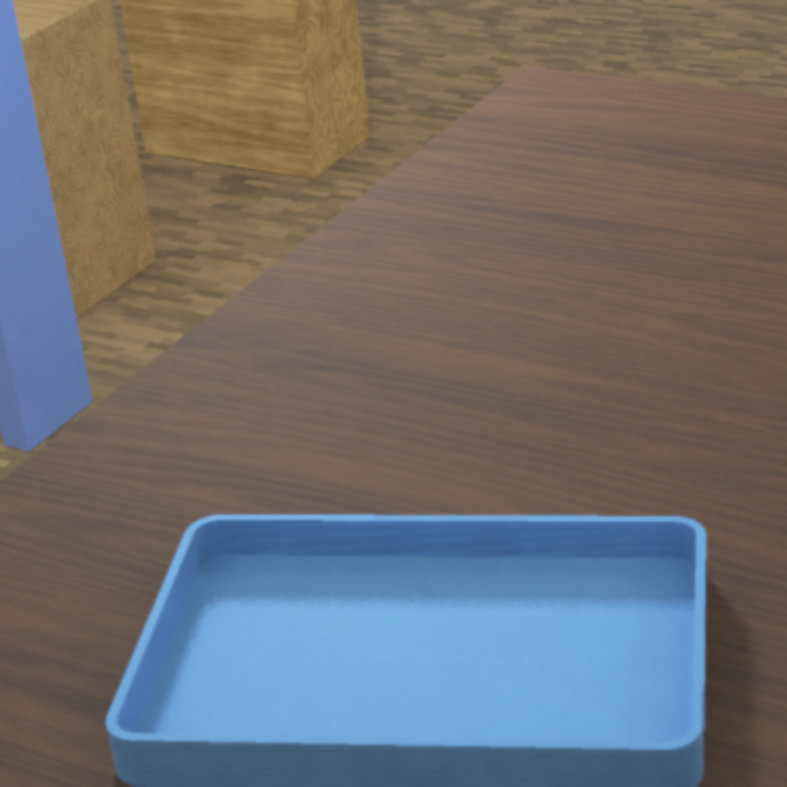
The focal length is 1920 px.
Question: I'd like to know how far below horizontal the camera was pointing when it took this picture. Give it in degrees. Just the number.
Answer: 30

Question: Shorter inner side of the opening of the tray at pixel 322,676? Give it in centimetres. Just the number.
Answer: 12

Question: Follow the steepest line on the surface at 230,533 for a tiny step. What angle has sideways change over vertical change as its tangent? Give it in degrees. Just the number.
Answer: 0

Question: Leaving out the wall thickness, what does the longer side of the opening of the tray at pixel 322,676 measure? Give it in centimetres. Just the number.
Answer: 18

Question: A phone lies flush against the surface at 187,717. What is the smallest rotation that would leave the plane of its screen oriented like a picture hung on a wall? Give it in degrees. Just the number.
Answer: 90

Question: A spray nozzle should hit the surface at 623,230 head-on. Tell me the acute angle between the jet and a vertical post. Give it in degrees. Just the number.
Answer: 0

